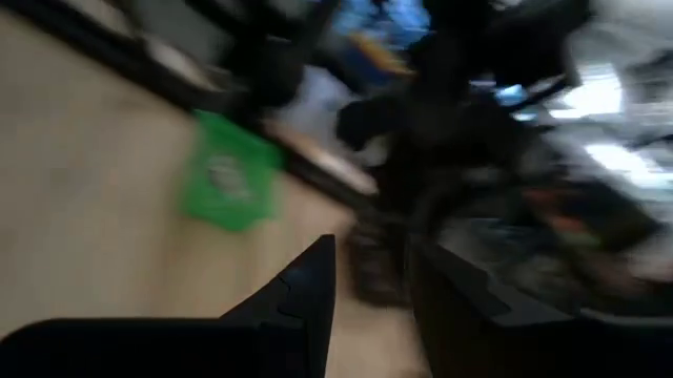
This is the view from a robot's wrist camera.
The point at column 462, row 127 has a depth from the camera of 25.5 centimeters.
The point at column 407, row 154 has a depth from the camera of 24.2 centimeters.
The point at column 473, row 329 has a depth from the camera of 6.3 centimeters.
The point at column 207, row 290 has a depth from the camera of 34.9 centimeters.
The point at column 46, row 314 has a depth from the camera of 24.5 centimeters.
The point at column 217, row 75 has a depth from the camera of 65.1 centimeters.
